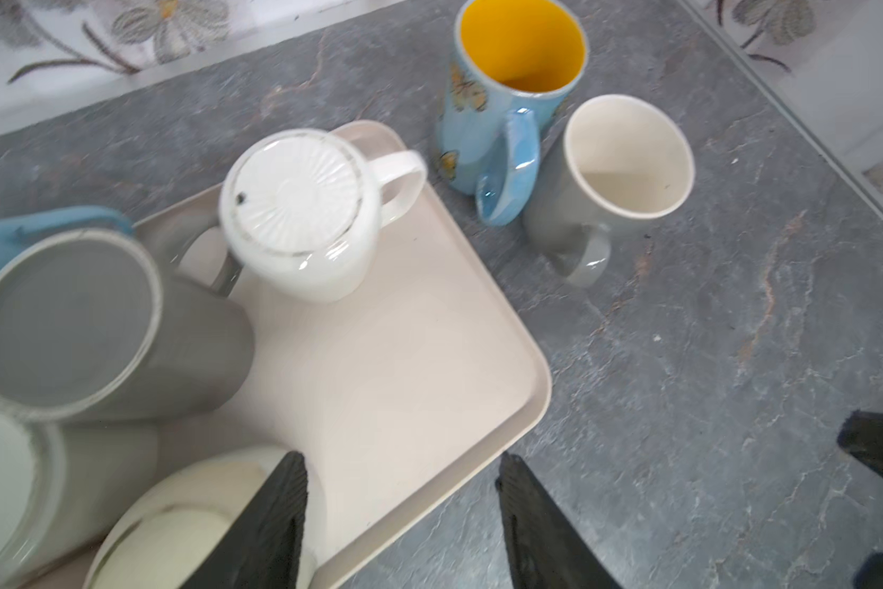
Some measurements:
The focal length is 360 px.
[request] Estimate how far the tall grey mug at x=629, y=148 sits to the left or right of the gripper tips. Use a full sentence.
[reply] The left/right displacement of the tall grey mug at x=629, y=148 relative to the tool tip is 6.2 in to the right.
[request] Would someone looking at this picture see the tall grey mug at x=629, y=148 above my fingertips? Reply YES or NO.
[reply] YES.
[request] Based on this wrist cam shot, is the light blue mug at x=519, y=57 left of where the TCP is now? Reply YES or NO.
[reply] NO
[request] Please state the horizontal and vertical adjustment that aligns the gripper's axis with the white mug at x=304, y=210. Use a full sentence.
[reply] The in-plane displacement from the gripper axis to the white mug at x=304, y=210 amounts to 2.1 in to the left and 1.0 in up.
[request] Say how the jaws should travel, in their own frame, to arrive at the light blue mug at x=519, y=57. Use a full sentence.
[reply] Using the gripper's own axes, the move from the fingertips to the light blue mug at x=519, y=57 is 3.4 in to the right, 3.9 in up and 9.1 in forward.
